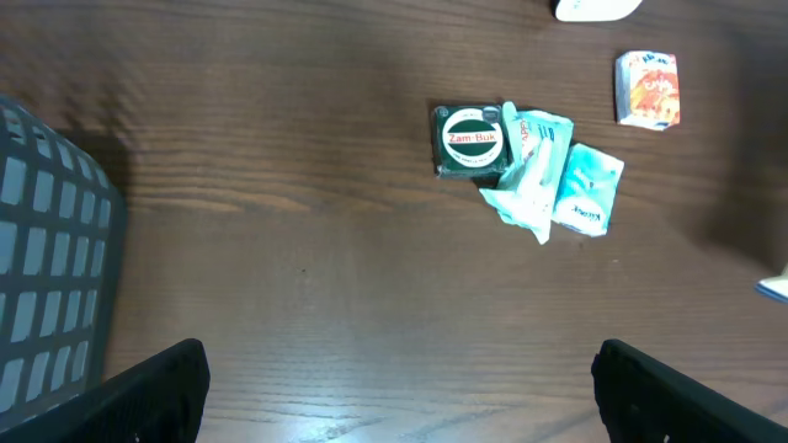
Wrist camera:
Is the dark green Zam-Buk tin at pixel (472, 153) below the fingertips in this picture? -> No.
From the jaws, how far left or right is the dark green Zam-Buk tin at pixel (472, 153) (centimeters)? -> Looks like 6.8 centimeters to the right.
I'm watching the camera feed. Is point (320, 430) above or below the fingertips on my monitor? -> Point (320, 430) appears below the fingertips in the photo.
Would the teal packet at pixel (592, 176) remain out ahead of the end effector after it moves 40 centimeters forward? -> no
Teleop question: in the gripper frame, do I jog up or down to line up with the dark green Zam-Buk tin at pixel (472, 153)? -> Shift down.
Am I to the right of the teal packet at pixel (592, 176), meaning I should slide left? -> no
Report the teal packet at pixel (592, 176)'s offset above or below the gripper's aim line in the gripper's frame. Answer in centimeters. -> It's 4.9 centimeters down.
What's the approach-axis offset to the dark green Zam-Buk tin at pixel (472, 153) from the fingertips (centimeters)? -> Still 28.1 centimeters.
